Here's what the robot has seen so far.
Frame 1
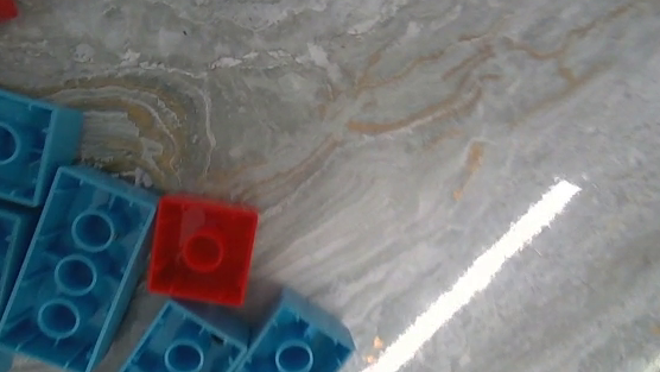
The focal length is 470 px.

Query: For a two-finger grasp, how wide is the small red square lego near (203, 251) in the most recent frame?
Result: 3.2 cm
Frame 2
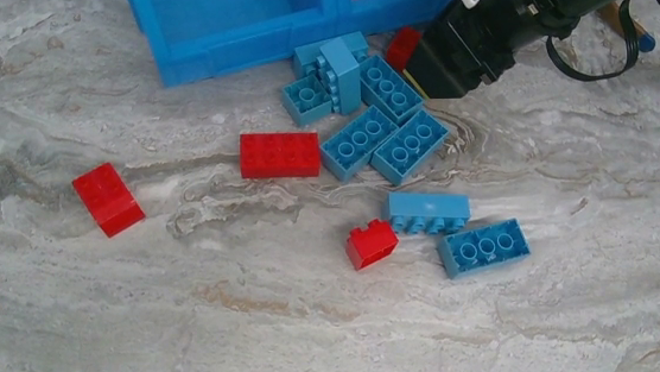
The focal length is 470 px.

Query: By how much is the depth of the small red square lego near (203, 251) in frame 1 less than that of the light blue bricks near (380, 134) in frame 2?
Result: 24.3 cm
